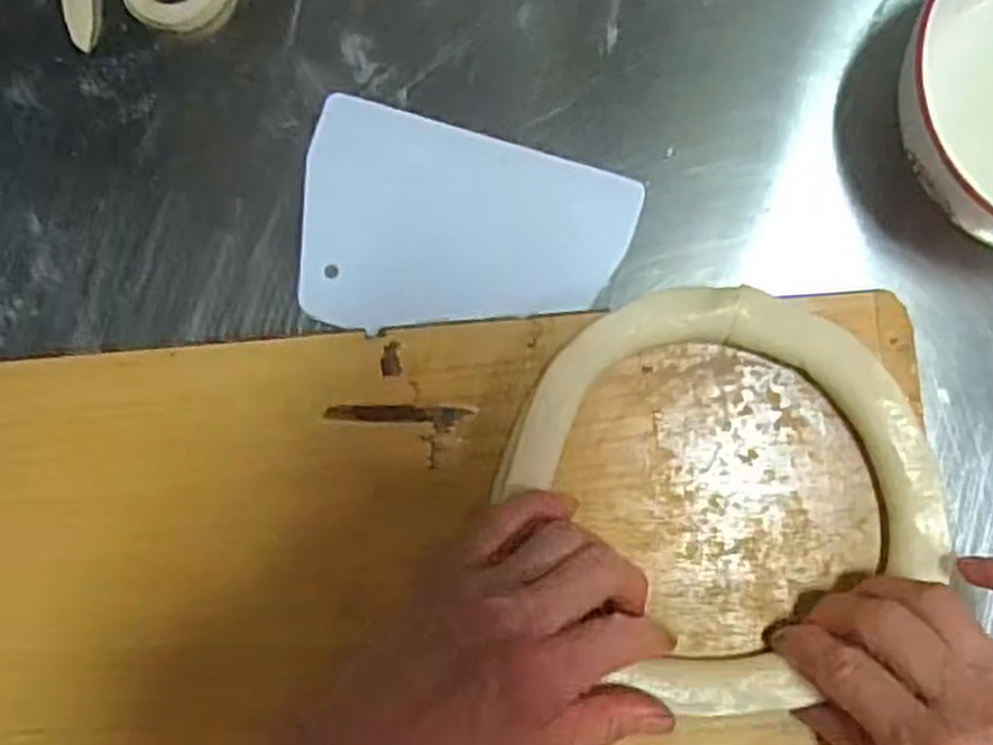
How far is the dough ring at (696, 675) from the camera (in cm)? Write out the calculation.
Endpoints: (578, 334), (818, 702)
Actual size ≈ 18.1 cm
Apparent size = √((818 − 578)² + (702 − 334)²) = 439 px
Focal length ≈ 880 px
Distance = focal length × actual size / apparent size = 880 × 18.1 / 439 = 36.3 cm
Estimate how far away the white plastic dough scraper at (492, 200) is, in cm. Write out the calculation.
Endpoints: (301, 211), (641, 211)
Actual size ≈ 15.3 cm
Apparent size = 641 − 301 = 340 px
Distance = focal length × actual size / apparent size = 880 × 15.3 / 340 = 39.6 cm
